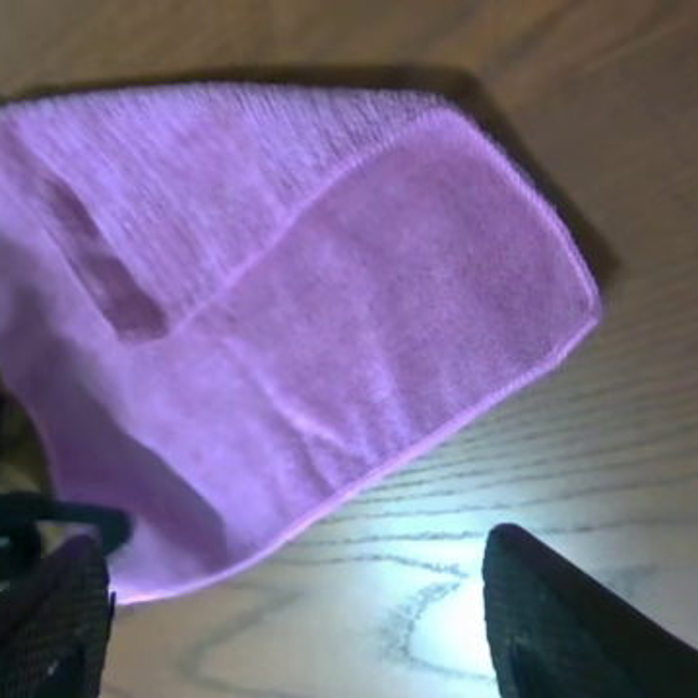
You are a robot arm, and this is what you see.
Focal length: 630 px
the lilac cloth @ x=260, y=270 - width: 0.209 metres
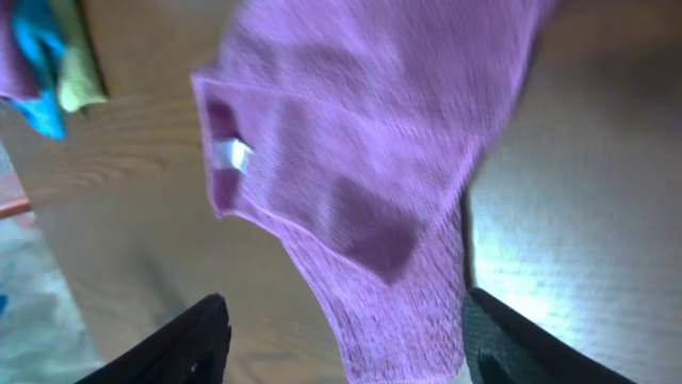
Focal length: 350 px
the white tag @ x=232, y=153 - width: 0.025 metres
